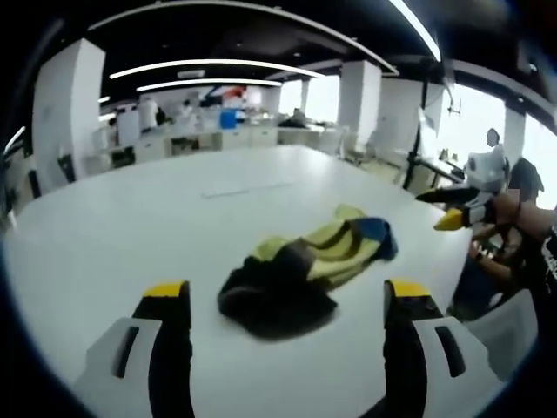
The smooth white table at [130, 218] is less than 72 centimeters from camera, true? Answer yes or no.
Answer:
yes
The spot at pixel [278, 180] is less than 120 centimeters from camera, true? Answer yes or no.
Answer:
yes
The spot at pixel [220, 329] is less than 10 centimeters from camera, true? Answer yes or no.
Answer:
no
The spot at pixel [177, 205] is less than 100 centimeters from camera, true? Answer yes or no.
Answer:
yes
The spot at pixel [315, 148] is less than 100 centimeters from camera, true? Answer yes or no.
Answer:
no
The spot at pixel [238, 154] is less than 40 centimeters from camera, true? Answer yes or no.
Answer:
no
